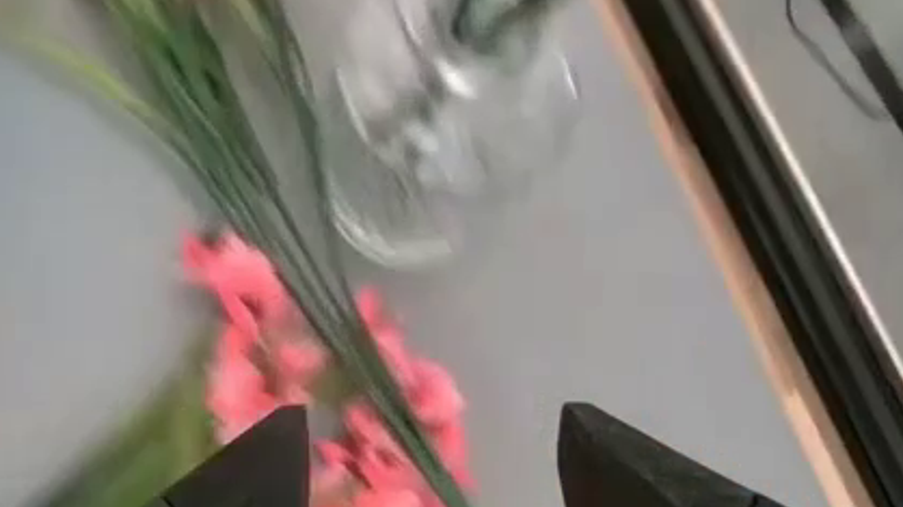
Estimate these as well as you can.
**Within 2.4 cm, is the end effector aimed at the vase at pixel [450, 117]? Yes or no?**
no

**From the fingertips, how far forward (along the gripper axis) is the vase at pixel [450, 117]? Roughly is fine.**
about 4 in

